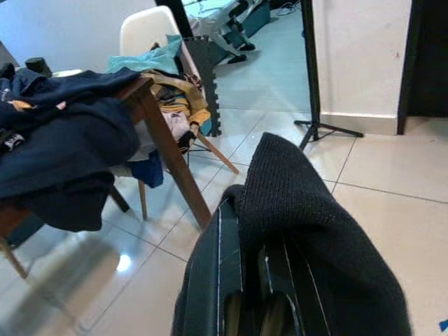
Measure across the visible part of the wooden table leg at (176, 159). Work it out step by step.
Actual span ≈ 4.8 cm
Opposite edges: (167, 165), (182, 157)
Span in the image = √((182 - 167)² + (165 - 157)²) = 17 px
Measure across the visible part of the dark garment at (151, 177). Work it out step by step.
Actual span ≈ 9.4 cm
Opposite edges: (144, 160), (156, 187)
Span in the image = √((156 - 144)² + (187 - 160)²) = 30 px
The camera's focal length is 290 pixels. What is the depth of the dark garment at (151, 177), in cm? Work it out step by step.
Distance from the camera = focal length × actual span / span in the image = 290 × 9.4 / 30 = 90.9 cm
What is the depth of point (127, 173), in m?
0.95
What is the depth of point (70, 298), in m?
1.04
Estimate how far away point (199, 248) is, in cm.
7.8
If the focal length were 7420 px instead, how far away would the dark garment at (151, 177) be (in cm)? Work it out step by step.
Distance from the camera = focal length × actual span / span in the image = 7420 × 9.4 / 30 = 2324.9 cm
